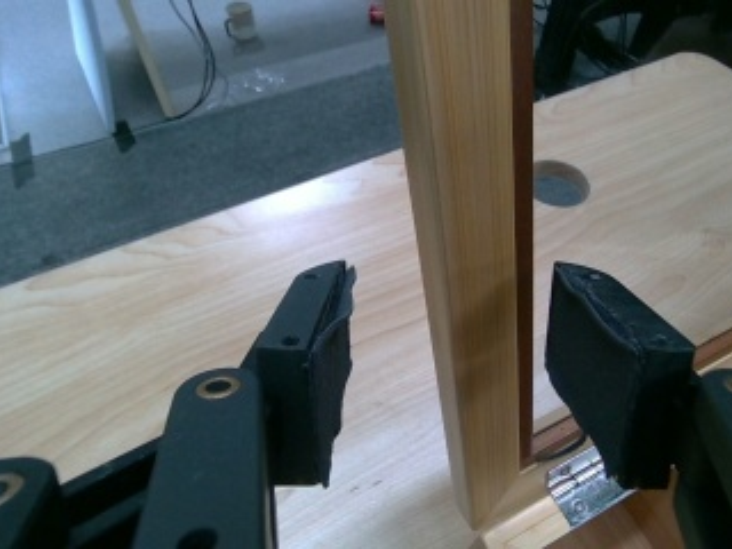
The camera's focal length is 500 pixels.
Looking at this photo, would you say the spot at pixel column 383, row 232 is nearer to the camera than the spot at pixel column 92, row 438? No.
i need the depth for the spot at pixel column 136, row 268 31.5 centimeters.
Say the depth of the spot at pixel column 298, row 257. 31.7 centimeters.
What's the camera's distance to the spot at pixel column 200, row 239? 32.8 centimeters.
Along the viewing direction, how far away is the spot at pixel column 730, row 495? 5.4 centimeters.
